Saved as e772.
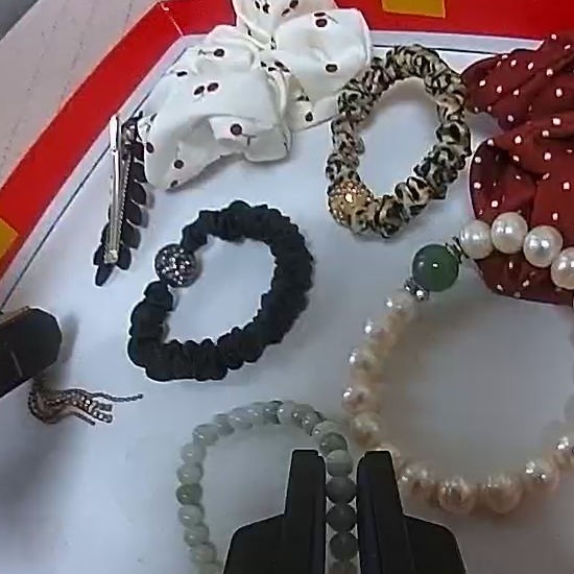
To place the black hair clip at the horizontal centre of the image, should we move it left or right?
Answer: Right.
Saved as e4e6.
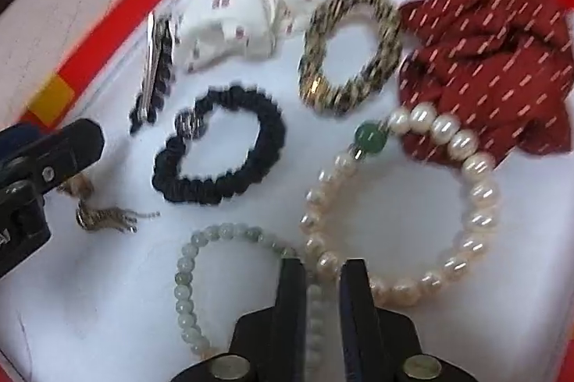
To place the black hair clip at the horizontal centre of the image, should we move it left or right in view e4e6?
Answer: Right.
